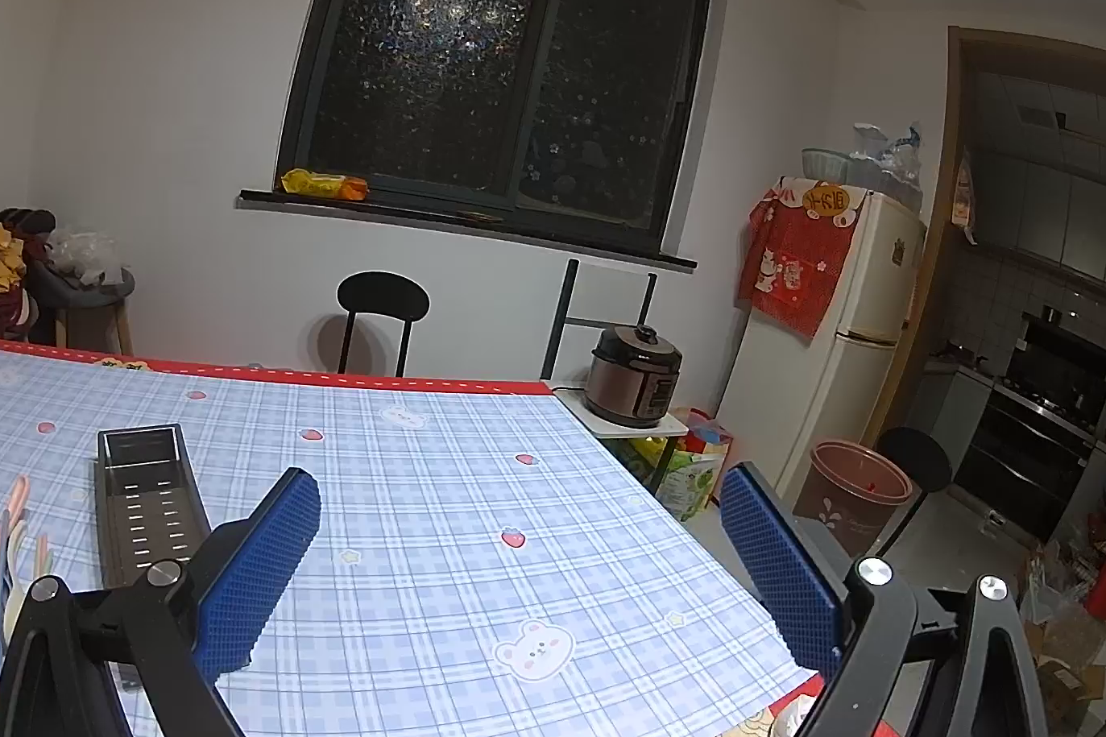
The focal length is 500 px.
Turning the image 90 degrees clockwise, in which half would the fridge located at <842, 339> land, bottom or top?
Answer: Bottom
Left or right: which direction should I push the brown bin located at <855, 492> to widen its gap from the photo's centre line?
Answer: Right
